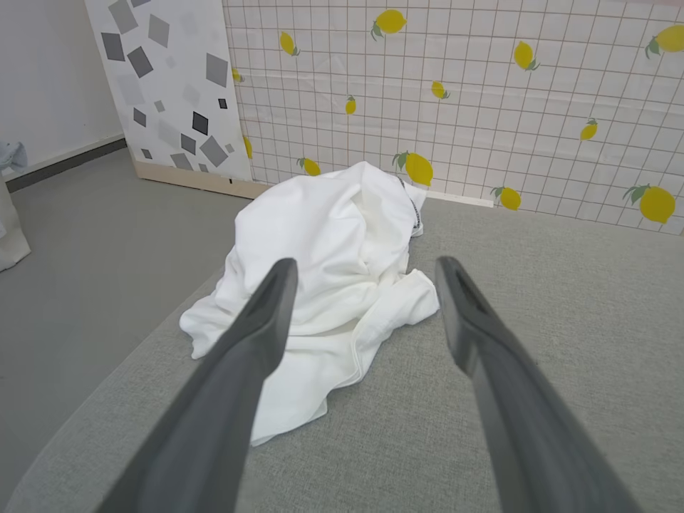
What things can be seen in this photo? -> A crumpled white cloth on a grey surface, two dark gripper fingers, and patterned panels behind.
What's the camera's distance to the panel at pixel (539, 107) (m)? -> 0.777 meters.
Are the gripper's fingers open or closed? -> Open
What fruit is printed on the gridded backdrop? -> Yellow lemons
